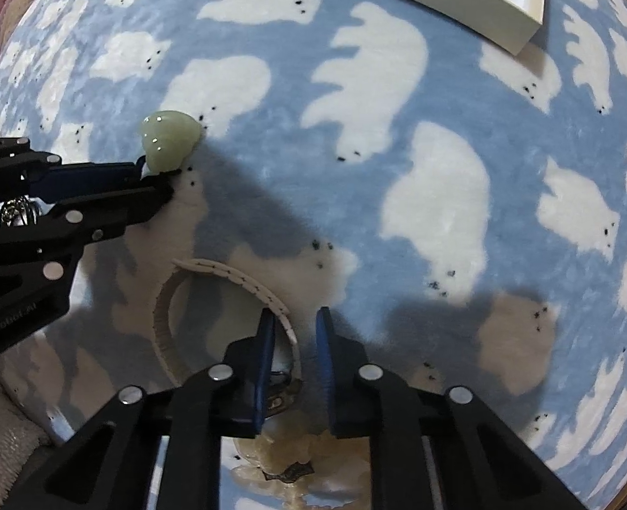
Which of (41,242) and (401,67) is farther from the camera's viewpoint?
(401,67)

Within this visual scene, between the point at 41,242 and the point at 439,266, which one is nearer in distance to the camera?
the point at 41,242

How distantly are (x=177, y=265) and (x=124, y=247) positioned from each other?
0.043 metres

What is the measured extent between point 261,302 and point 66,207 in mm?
95

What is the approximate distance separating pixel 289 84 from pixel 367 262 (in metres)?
0.094

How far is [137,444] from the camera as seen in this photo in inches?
1.95

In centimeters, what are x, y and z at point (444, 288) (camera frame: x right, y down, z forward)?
(6.0, 1.6, 12.6)

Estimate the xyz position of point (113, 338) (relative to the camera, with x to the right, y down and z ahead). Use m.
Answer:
(-0.121, 0.053, 0.147)

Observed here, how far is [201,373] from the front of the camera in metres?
0.075

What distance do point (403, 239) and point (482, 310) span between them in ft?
0.175

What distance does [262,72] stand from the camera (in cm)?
13.1

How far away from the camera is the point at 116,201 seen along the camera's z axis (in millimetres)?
105

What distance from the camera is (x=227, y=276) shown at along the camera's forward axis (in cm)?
12.9

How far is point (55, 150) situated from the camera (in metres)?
0.149

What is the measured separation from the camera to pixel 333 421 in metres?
0.066

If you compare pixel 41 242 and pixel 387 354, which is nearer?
pixel 41 242

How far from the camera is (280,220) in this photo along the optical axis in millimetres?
133
